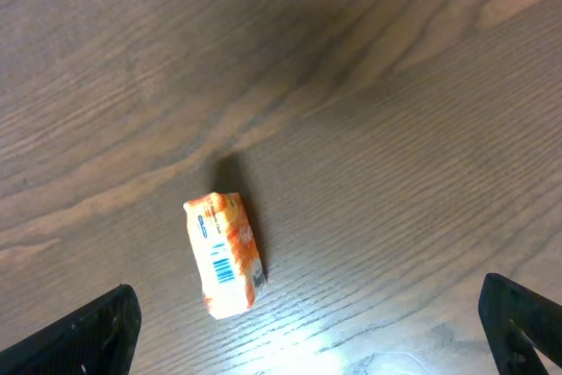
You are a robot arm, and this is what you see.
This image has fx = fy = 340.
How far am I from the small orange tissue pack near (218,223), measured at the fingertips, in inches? 4.8in
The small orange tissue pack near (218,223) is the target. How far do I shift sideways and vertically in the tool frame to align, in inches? 2.0in to the left; 1.4in down
